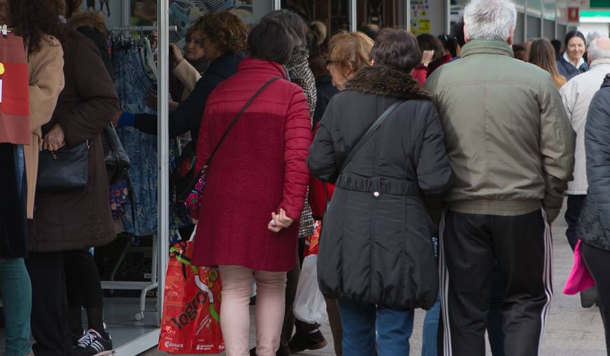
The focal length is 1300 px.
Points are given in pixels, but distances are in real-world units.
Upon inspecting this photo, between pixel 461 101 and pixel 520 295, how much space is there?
807 mm

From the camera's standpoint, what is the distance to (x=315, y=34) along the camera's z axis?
28.5ft

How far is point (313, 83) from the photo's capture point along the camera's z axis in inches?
257

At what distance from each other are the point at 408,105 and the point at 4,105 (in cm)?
167

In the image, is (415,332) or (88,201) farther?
(415,332)

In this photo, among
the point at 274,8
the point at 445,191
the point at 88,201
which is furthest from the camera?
the point at 274,8

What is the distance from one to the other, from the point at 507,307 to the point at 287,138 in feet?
4.14

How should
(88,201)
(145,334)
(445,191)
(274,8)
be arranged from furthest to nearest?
(274,8)
(145,334)
(88,201)
(445,191)

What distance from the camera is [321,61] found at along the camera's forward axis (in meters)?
7.23

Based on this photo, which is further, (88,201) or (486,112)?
(88,201)

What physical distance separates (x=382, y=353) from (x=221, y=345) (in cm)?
135

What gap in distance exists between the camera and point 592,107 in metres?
5.09

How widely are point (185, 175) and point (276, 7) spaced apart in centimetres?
229

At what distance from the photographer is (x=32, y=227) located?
19.4 feet

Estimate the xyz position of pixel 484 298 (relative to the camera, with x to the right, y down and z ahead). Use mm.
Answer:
(705, 471, 5114)

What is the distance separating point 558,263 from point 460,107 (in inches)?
234

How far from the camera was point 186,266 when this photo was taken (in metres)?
6.09

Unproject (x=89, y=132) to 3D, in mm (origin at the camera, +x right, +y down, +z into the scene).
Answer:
(-982, -209, 5919)

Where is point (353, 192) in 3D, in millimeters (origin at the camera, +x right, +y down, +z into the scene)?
(185, 54, 5002)

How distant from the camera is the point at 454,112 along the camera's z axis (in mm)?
5083

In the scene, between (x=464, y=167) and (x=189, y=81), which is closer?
(x=464, y=167)

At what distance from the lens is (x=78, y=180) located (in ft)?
19.5

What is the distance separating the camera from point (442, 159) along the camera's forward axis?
16.2 ft
